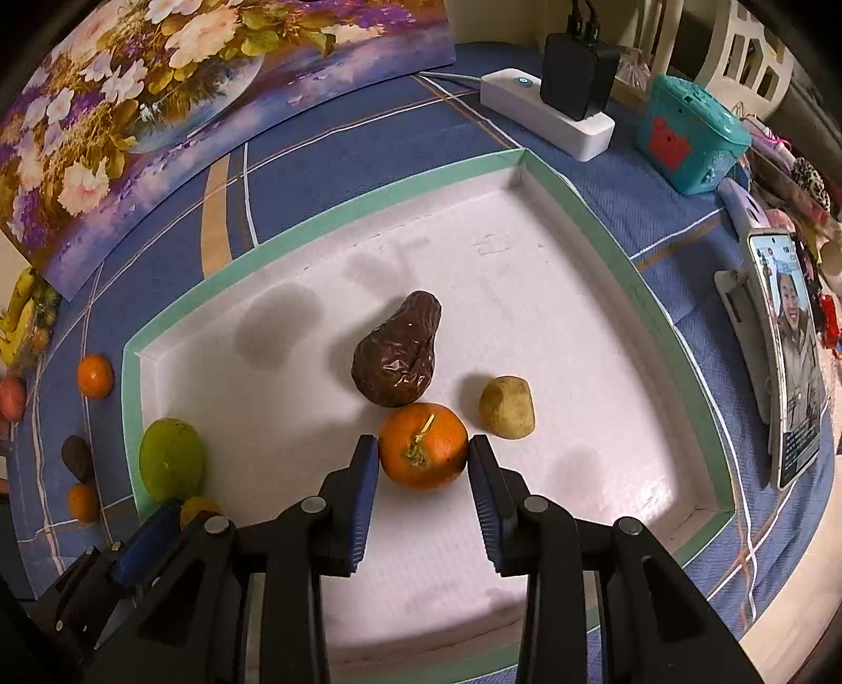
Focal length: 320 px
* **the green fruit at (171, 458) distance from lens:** 12.1 centimeters
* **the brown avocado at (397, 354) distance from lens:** 12.1 centimeters
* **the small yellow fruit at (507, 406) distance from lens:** 12.1 centimeters
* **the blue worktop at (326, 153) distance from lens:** 20.9 centimeters
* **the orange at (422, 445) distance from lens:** 11.0 centimeters
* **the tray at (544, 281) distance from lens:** 15.8 centimeters
